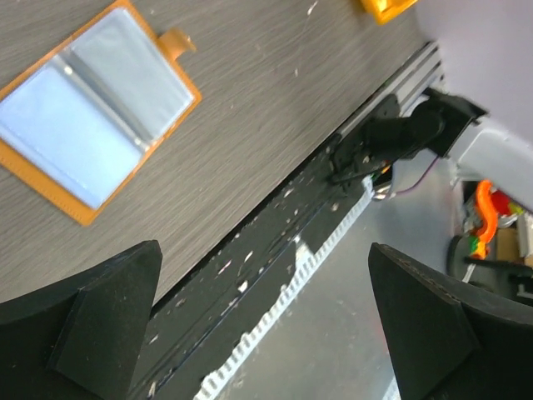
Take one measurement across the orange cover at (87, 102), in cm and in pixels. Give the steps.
Actual size ~ 15.9 cm
Edge pixels: (20, 178), (152, 31)
Size in pixels = sqrt((152 - 20)**2 + (178 - 31)**2) = 198 px
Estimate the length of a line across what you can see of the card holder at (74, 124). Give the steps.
Actual size ~ 15.8 cm
Edge pixels: (20, 179), (151, 31)
Size in pixels = sqrt((151 - 20)**2 + (179 - 31)**2) = 198 px
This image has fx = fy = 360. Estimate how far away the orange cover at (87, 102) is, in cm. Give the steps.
Depth = focal length * actual size / size in pixels = 360 * 15.9 / 198 = 28.9 cm
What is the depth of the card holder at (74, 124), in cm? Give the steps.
Depth = focal length * actual size / size in pixels = 360 * 15.8 / 198 = 28.7 cm
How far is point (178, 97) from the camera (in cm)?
32.3
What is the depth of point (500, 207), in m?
0.854
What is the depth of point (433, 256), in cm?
75.7
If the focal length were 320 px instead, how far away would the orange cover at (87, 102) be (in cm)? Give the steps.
Depth = focal length * actual size / size in pixels = 320 * 15.9 / 198 = 25.7 cm
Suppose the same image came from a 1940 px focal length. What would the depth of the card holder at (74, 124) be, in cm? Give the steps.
Depth = focal length * actual size / size in pixels = 1940 * 15.8 / 198 = 154.8 cm
